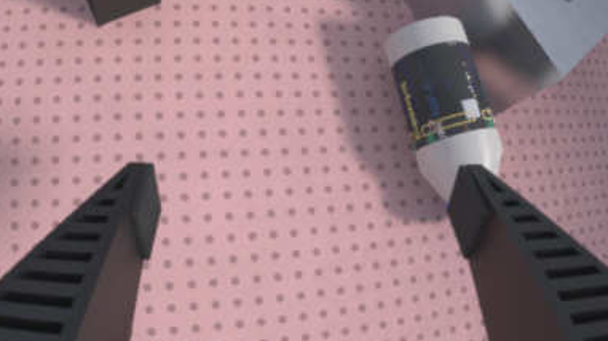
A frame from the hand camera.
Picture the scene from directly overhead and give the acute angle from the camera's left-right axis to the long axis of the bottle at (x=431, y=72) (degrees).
About 77°
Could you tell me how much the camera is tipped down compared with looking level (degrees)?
About 69°
